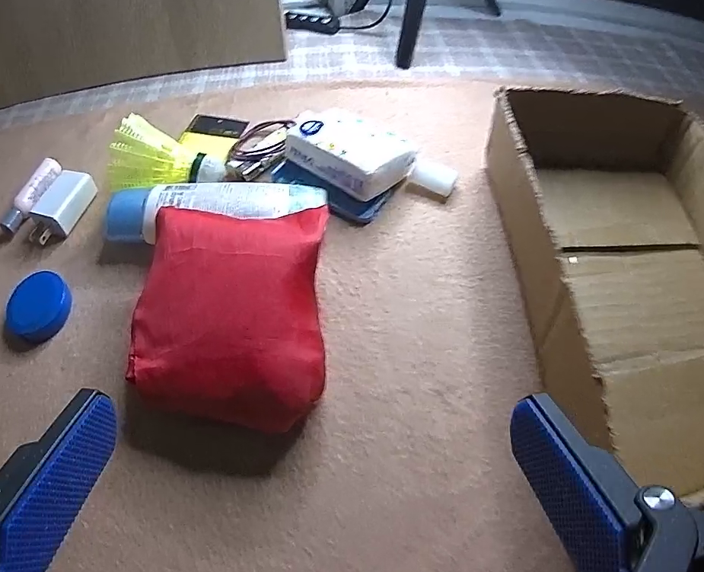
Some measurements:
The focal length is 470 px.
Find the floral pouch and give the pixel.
no floral pouch visible

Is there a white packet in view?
yes

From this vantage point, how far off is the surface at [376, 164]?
28.2 centimetres

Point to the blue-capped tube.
[204, 201]

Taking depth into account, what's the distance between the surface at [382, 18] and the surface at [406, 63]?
7.3 centimetres

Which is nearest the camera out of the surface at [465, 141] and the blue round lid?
the blue round lid

